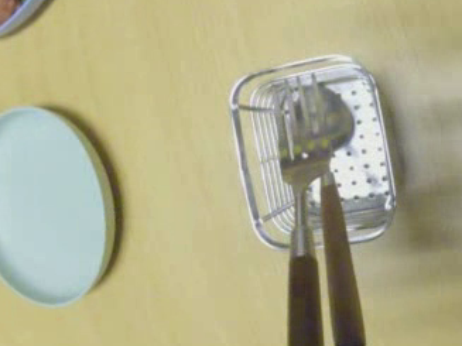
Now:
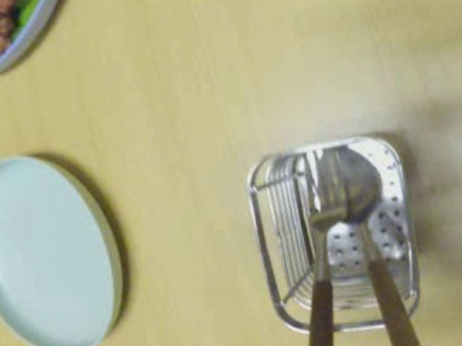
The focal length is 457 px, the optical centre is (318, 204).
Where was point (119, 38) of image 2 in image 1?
out of view
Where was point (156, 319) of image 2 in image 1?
[146, 265]
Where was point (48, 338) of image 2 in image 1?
[41, 289]
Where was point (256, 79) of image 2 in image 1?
[248, 31]
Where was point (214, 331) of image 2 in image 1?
[200, 277]
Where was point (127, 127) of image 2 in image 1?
[126, 79]
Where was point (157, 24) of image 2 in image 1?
out of view
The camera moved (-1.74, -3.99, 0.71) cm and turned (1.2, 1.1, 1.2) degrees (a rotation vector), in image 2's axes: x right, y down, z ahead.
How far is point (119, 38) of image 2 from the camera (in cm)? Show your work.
Same point in image 1: out of view, so can't triangulate
Estimated depth ≈ 33.2 cm
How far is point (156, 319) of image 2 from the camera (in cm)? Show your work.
Same point in image 1: (146, 265)
Lens distortion: too large to triangulate
Estimated depth ≈ 36.3 cm
